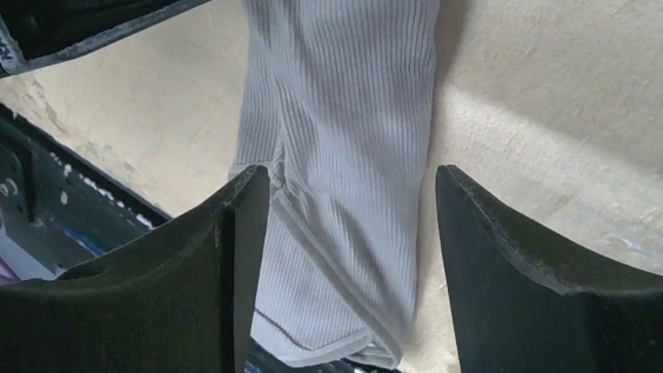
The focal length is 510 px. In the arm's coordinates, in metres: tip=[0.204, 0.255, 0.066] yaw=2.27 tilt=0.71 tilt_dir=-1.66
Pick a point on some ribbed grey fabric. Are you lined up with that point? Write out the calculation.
Ribbed grey fabric: pixel (335, 114)
Where the gripper would land, going straight down: (420, 119)
Gap right in the image ~ -0.030 m
Gap up in the image ~ 0.000 m
Image right, in the arm's axes = (cos(yaw), sin(yaw)) = (cos(2.27), sin(2.27)) = (-0.644, 0.765)
Image up, in the arm's axes = (-sin(yaw), cos(yaw)) = (-0.765, -0.644)
Move = gap right * image right + gap up * image up = -0.030 * (-0.644, 0.765) + 0.000 * (-0.765, -0.644) = (0.019, -0.023) m
Goal = tip + move = (0.204, 0.255) + (0.019, -0.023) = (0.223, 0.232) m
Length of the move = sqrt(0.019**2 + (-0.023)**2) = 0.030 m
Lined up (within 0.02 m)? 0.030 >= 0.02, so no
